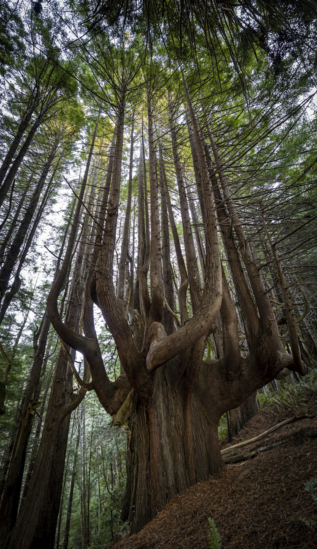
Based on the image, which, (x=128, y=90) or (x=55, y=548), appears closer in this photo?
(x=128, y=90)

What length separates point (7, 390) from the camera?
804 cm

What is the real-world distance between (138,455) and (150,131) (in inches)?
263

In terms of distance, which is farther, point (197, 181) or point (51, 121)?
point (51, 121)

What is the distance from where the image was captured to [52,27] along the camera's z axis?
5.02 metres

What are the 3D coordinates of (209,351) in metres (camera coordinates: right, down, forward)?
(1.13, 1.72, 4.91)

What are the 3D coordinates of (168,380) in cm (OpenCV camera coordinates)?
(18, 195, 405)

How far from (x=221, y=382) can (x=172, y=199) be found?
5365 mm

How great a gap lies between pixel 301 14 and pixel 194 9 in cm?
123

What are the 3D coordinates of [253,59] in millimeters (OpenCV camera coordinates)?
(2138, -4860, 4984)

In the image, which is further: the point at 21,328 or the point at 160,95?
the point at 21,328

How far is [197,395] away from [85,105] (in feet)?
30.9

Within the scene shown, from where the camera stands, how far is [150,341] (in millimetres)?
3781

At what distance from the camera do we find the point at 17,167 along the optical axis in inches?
194

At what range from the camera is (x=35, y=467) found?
12.9ft

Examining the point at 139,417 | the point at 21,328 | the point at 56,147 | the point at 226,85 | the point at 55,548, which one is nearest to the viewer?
the point at 139,417

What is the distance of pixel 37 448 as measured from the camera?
9.21 m

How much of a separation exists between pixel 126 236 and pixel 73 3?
4.14 m

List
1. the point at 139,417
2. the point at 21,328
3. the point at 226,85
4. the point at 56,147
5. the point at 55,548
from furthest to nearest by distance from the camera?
1. the point at 55,548
2. the point at 21,328
3. the point at 56,147
4. the point at 226,85
5. the point at 139,417

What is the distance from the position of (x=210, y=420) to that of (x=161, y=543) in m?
2.06

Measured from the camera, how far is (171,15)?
2301mm

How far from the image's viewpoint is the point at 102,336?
959 centimetres

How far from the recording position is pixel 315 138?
286 inches
